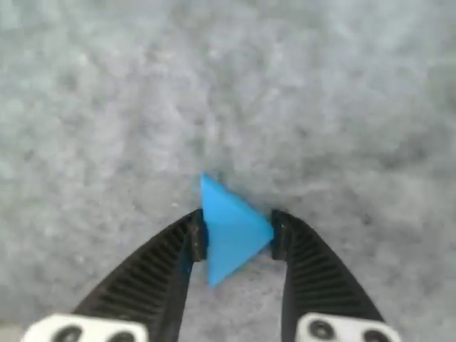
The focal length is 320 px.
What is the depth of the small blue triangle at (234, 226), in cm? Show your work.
Physical size: about 2.4 cm
Edge pixels: (207, 229), (270, 224)
Size in pixels = sqrt((270 - 207)^2 + (229 - 224)^2) = 63 px
Depth = focal length * physical size / size in pixels = 320 * 2.4 / 63 = 12.2 cm
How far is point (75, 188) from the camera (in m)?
0.126
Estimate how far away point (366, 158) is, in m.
0.112
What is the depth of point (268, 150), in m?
0.113
